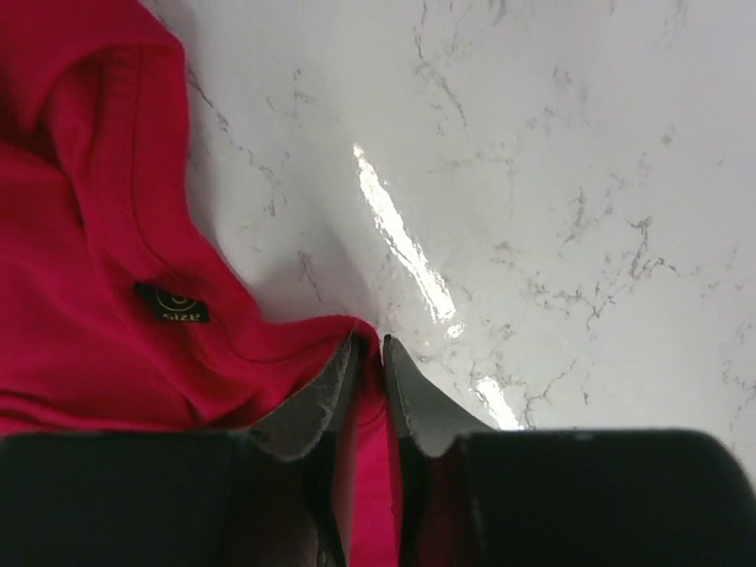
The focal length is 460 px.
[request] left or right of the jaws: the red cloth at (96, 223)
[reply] Left
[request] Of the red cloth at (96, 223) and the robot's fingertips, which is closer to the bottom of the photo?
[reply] The robot's fingertips
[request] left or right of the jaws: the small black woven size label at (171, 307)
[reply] Left
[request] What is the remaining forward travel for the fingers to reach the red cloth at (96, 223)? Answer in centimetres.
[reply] 1.6 cm
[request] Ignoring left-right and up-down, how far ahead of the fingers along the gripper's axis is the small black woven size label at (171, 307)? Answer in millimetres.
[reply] 8 mm
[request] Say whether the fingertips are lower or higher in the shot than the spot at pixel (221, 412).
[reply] Higher
